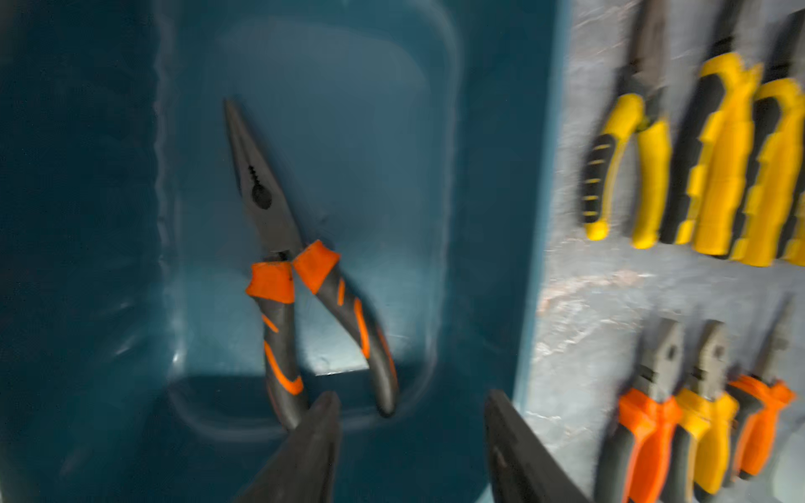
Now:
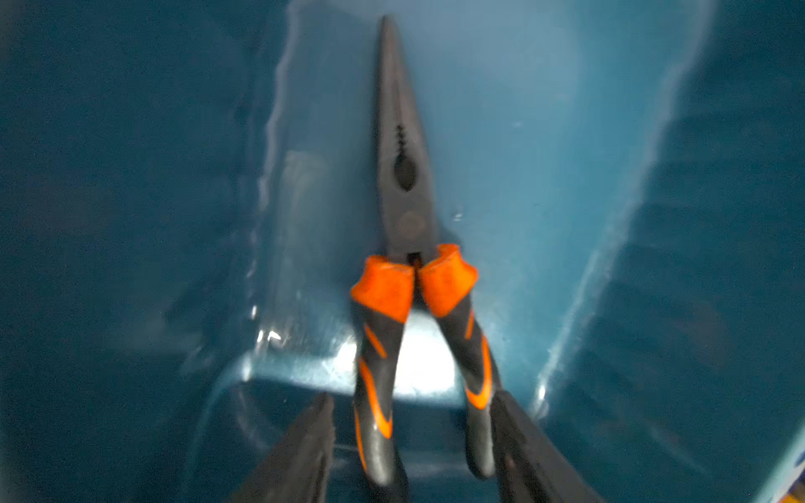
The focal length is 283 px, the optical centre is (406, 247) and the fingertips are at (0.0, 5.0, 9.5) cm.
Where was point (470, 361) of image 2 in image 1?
[348, 323]
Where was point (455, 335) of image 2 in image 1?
[332, 305]
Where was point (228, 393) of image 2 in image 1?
[169, 391]
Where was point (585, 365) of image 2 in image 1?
[450, 311]
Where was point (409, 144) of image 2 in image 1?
[260, 177]
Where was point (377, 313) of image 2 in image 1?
[263, 300]
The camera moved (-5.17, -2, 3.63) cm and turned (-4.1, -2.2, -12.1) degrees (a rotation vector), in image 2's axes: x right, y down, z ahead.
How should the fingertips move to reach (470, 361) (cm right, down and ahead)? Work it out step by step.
Match in image 1: (348, 323)
Lens distortion: small
Without the rotation = (348, 323) rotated by (4.1, 2.2, 12.1) degrees = (348, 289)
Disparity in x = 348 - 470 = -122 px
Pixels from centre = 348 - 406 = -58 px
Depth = (focal length · move right - pixels from centre · move ahead) / disparity = (283 · (-5.17) - (-58) · 3.63) / (-122) = (-1463.11 - (-210.54)) / (-122) = -1252.57 / (-122) = 10.3 cm
Right of the camera ≈ 2.3 cm
Down from the camera ≈ 3.8 cm
From the fingertips = (right, down, depth) - fingertips = (2.3, 3.8, 10.3) - (0.0, 5.0, 9.5) = (2.3, -1.2, 0.8) cm
Is that point where the fingertips would close? maybe
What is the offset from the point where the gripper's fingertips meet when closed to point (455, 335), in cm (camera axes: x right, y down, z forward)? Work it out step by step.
Match in image 1: (332, 305)
Lens distortion: small
Without the rotation = (332, 305) rotated by (4.1, 2.2, 12.1) degrees = (336, 269)
Disparity in x = 336 - 455 = -119 px
Pixels from centre = 336 - 406 = -70 px
Depth = (focal length · move right - pixels from centre · move ahead) / disparity = (283 · (-5.17) - (-70) · 3.63) / (-119) = (-1463.11 - (-254.1)) / (-119) = -1209.01 / (-119) = 10.2 cm
Right of the camera ≈ 1.8 cm
Down from the camera ≈ 3.0 cm
From the fingertips = (right, down, depth) - fingertips = (1.8, 3.0, 10.2) - (0.0, 5.0, 9.5) = (1.8, -2.0, 0.7) cm
Is that point where the fingertips would close? no
